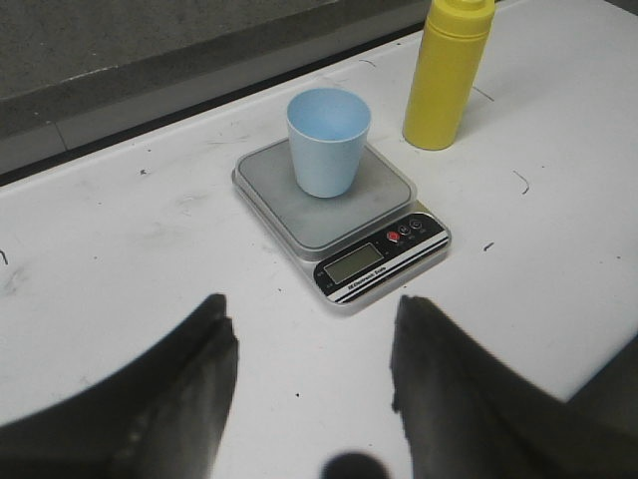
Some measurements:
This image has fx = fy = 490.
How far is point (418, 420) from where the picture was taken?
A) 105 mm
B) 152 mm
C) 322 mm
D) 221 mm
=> A
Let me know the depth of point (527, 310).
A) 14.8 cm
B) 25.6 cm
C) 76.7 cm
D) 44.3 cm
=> D
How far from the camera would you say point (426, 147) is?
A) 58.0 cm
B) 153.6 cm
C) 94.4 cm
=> A
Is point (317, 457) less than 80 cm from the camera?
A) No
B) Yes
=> B
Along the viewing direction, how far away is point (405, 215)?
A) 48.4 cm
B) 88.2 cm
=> A
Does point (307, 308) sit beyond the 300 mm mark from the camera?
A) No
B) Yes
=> B
